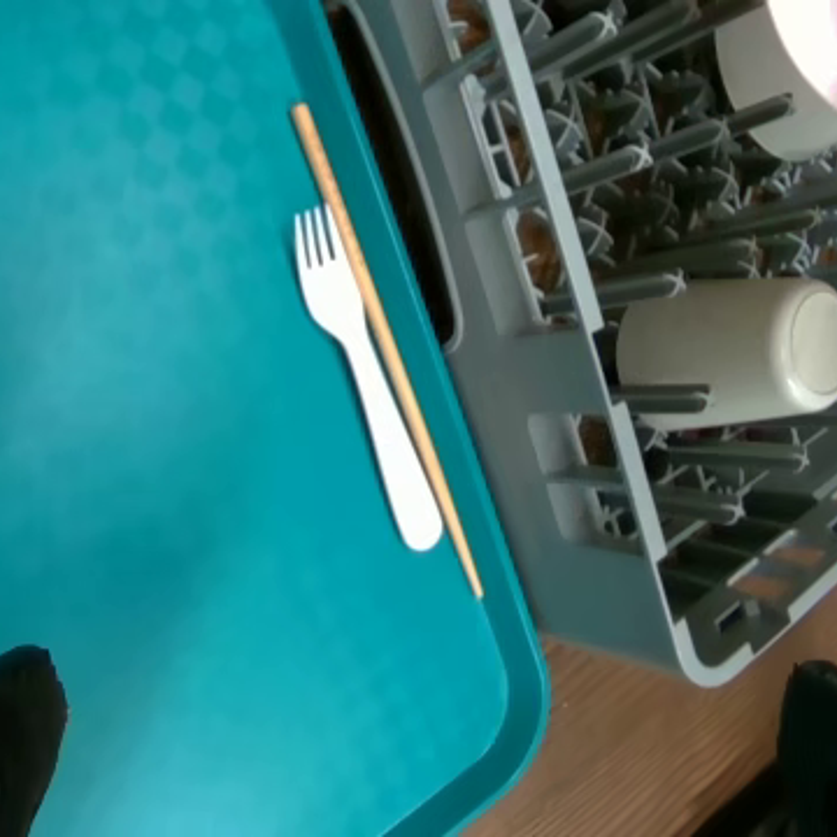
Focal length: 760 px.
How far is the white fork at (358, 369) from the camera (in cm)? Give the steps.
Actual span: about 15.8 cm
Edge pixels: (303, 215), (424, 550)
Apparent span = sqrt((424 - 303)^2 + (550 - 215)^2) = 356 px
Depth = focal length * actual span / apparent span = 760 * 15.8 / 356 = 33.7 cm
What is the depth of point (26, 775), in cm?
8.8
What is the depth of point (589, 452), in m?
0.324
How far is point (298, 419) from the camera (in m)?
0.324
